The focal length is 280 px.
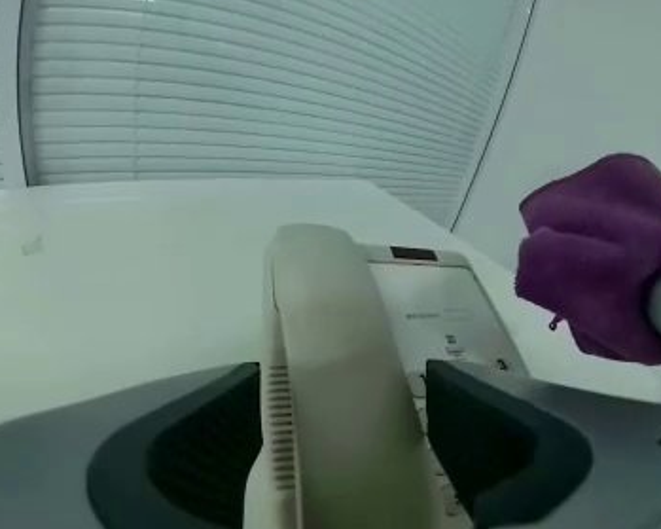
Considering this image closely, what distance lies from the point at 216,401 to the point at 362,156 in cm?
61.0

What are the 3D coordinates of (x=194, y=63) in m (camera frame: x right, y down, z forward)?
(-0.205, -0.283, 0.336)

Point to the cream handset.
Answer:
[313,308]

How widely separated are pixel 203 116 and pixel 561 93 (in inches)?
36.53

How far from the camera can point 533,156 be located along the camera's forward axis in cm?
71.1

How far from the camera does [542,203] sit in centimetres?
11.1

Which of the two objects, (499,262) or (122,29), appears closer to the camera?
(122,29)

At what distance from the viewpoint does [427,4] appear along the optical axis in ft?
1.411

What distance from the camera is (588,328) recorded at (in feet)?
0.334

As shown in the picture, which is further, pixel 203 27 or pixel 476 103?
pixel 476 103

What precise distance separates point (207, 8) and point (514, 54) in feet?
2.830

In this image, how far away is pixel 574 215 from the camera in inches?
3.94

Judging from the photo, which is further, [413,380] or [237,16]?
[237,16]

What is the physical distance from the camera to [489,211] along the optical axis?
0.880 meters

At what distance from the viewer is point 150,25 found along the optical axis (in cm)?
27.3

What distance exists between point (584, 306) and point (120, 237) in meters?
0.377

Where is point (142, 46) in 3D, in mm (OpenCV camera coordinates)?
(-263, -284, 286)

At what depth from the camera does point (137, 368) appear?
168 millimetres
